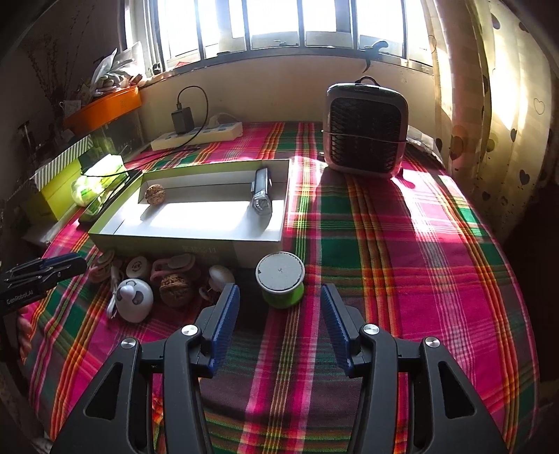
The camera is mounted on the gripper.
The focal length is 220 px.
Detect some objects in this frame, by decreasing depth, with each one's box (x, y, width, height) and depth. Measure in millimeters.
1. black power adapter: [172, 102, 23, 33]; 443 mm
2. white power strip: [151, 122, 92, 29]; 436 mm
3. green cardboard box: [89, 160, 201, 108]; 251 mm
4. black space heater: [323, 76, 85, 102]; 230 mm
5. white round toy: [115, 278, 39, 45]; 148 mm
6. green and white jar: [255, 251, 50, 58]; 144 mm

